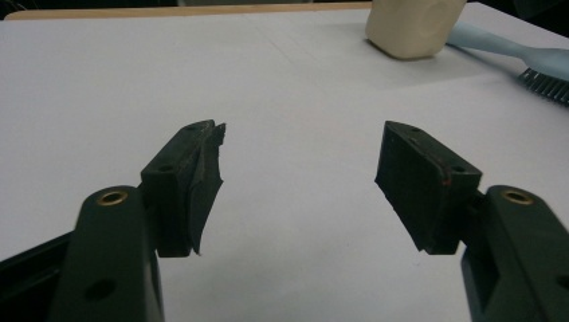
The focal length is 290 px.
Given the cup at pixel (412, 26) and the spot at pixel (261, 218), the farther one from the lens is the cup at pixel (412, 26).
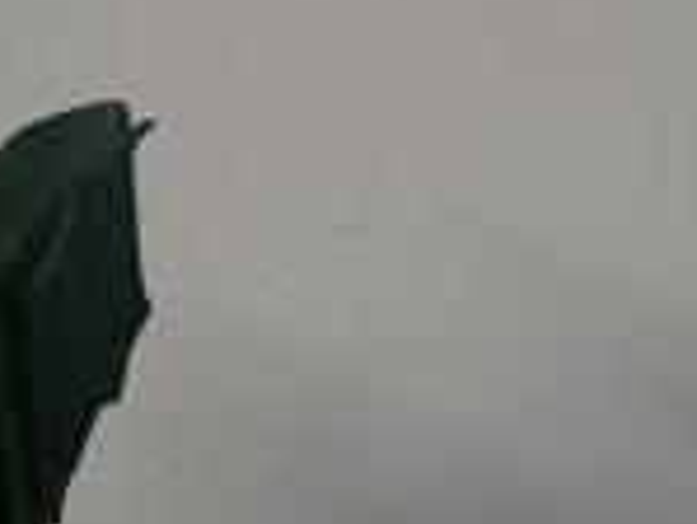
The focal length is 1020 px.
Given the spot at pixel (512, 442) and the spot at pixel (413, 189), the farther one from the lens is the spot at pixel (413, 189).
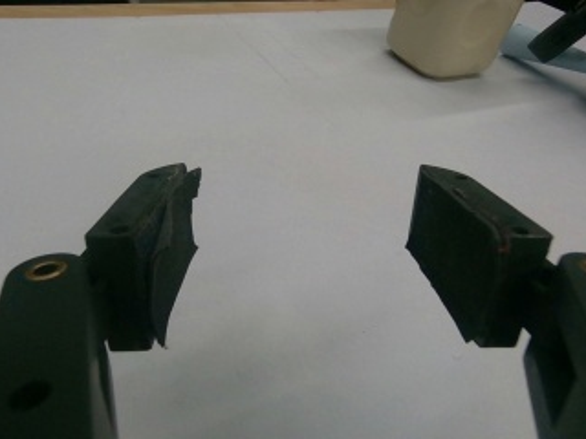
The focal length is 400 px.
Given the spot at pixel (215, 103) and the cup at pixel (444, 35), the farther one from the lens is the cup at pixel (444, 35).
